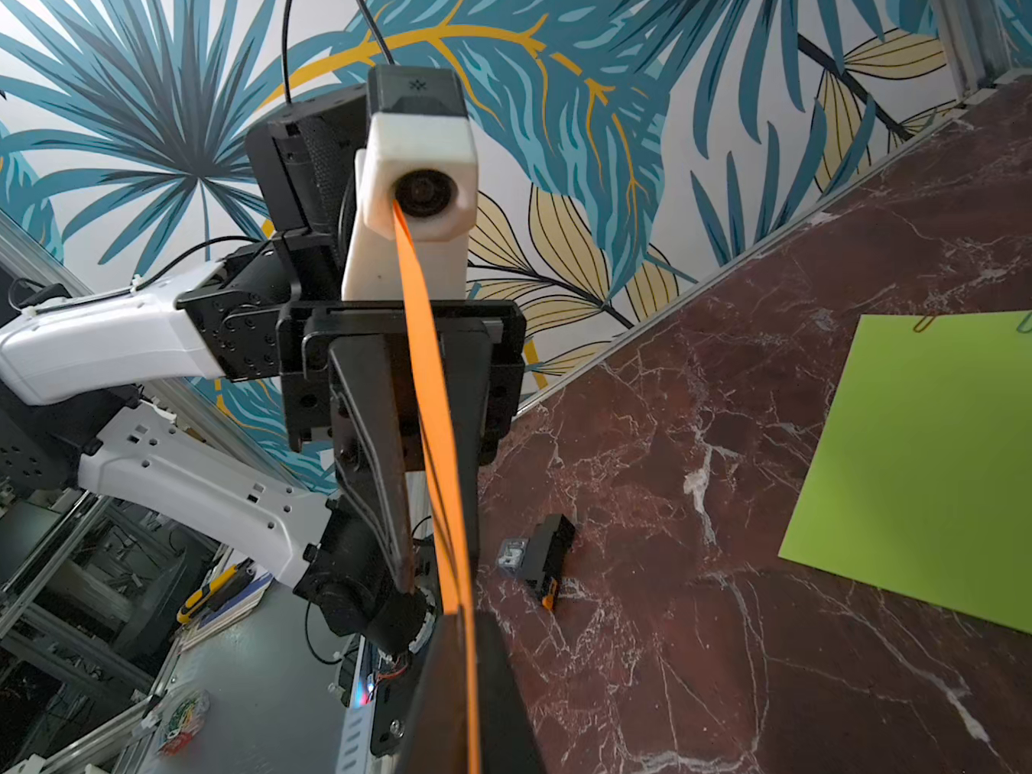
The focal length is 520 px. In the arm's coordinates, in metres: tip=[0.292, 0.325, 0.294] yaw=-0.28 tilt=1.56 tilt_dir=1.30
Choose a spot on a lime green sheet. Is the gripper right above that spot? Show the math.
Lime green sheet: at (980, 474)
Spot straight below the gripper: below the image
Gap right in the image ≈ 0.183 m
Gap up in the image ≈ 0.180 m
Image right, in the arm's axes = (cos(yaw), sin(yaw)) = (cos(-0.28), sin(-0.28)) = (0.961, -0.276)
Image up, in the arm's axes = (-sin(yaw), cos(yaw)) = (0.276, 0.961)
Move = gap right × image right + gap up × image up = 0.183 × (0.961, -0.276) + 0.180 × (0.276, 0.961) = (0.226, 0.122) m
Target = tip + move = (0.292, 0.325) + (0.226, 0.122) = (0.518, 0.447) m
Distance to move = √(0.226² + 0.122²) = 0.257 m
Lined up (within 0.02 m)? 0.257 ≥ 0.02, so no
